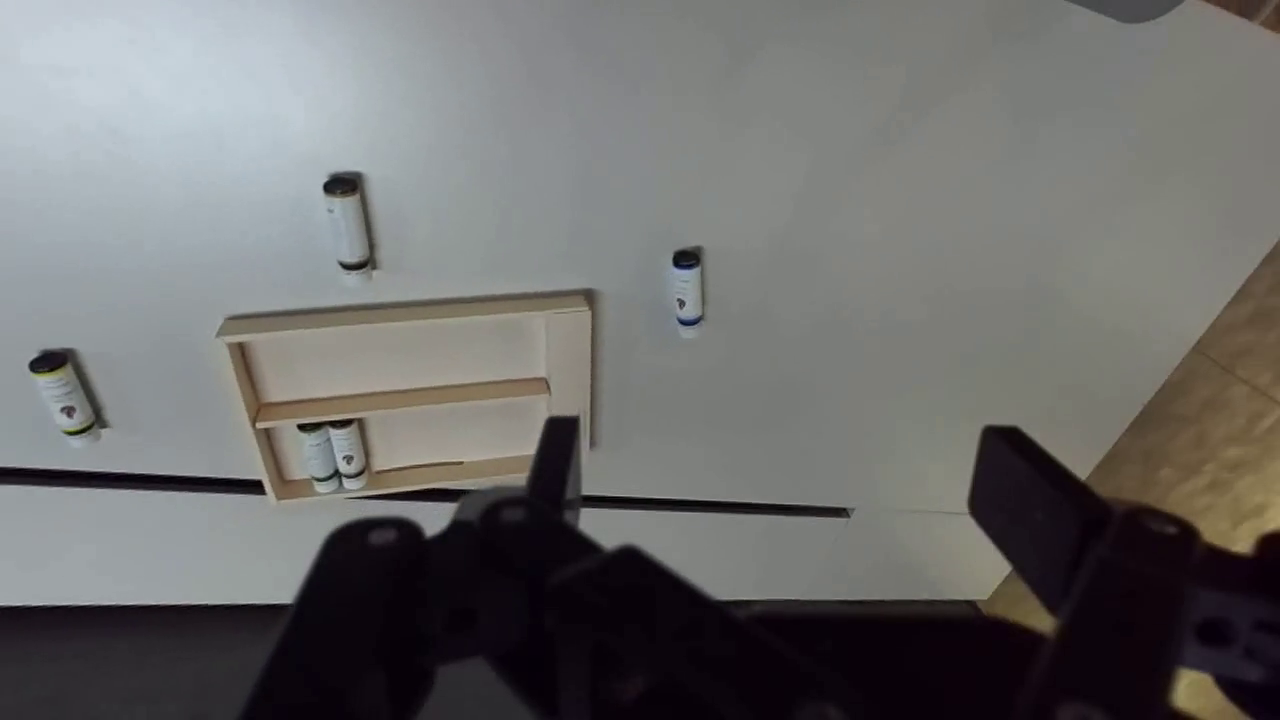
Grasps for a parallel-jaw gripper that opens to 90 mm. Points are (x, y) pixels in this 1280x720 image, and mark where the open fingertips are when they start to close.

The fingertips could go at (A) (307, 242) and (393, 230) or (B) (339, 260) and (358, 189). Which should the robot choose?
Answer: A

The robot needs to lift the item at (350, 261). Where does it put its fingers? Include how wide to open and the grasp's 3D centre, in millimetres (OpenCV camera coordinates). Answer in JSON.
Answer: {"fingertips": [[315, 235], [382, 230]], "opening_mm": 48, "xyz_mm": [-220, -98, 549]}

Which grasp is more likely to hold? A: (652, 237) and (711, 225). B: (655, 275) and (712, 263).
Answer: B

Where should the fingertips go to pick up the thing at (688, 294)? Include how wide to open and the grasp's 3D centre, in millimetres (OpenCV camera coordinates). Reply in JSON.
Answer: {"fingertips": [[661, 299], [708, 291]], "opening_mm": 44, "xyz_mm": [37, -61, 658]}

